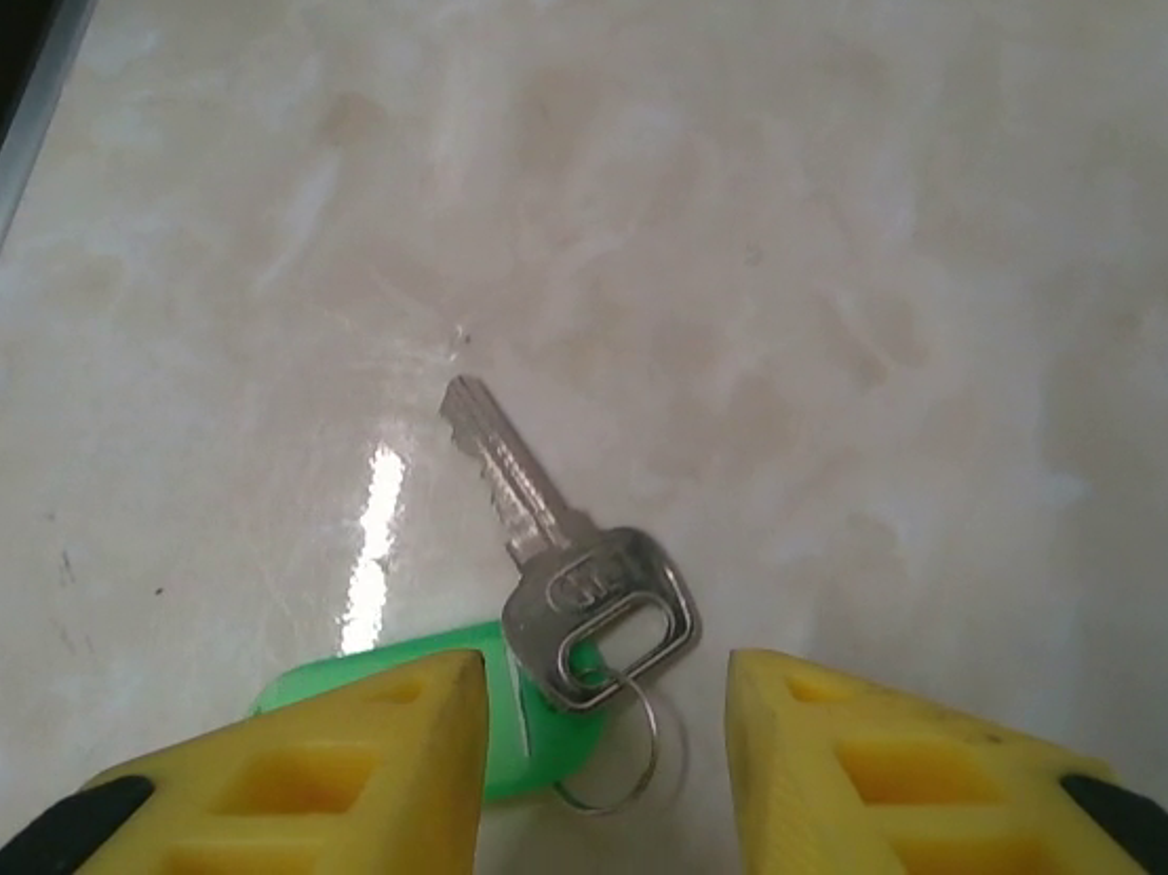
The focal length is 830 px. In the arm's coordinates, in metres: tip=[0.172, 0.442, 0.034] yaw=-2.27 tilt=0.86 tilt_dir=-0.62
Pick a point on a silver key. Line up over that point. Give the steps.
Silver key: pixel (585, 591)
Spot straight below the gripper: (621, 697)
Error right in the picture ≈ -0.005 m
Error up in the picture ≈ 0.013 m
Picture right, in the arm's axes = (cos(yaw), sin(yaw)) = (cos(-2.27), sin(-2.27)) = (-0.644, -0.765)
Picture up, in the arm's axes = (-sin(yaw), cos(yaw)) = (0.765, -0.644)
Move = error right · picture right + error up · picture up = -0.005 · (-0.644, -0.765) + 0.013 · (0.765, -0.644) = (0.013, -0.005) m
Goal = tip + move = (0.172, 0.442) + (0.013, -0.005) = (0.185, 0.437) m
Distance to move = √(0.013² + (-0.005)²) = 0.014 m
Lined up before the move (within 0.02 m)? 0.014 < 0.02, so yes
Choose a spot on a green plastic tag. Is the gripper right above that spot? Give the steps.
Green plastic tag: pixel (526, 745)
Spot straight below the gripper: (621, 697)
Error right in the picture ≈ -0.012 m
Error up in the picture ≈ -0.006 m
Picture right, in the arm's axes = (cos(yaw), sin(yaw)) = (cos(-2.27), sin(-2.27)) = (-0.644, -0.765)
Picture up, in the arm's axes = (-sin(yaw), cos(yaw)) = (0.765, -0.644)
Move = error right · picture right + error up · picture up = -0.012 · (-0.644, -0.765) + (-0.006) · (0.765, -0.644) = (0.003, 0.013) m
Goal = tip + move = (0.172, 0.442) + (0.003, 0.013) = (0.175, 0.455) m
Distance to move = √(0.003² + 0.013²) = 0.013 m
Lined up (within 0.02 m)? 0.013 < 0.02, so yes
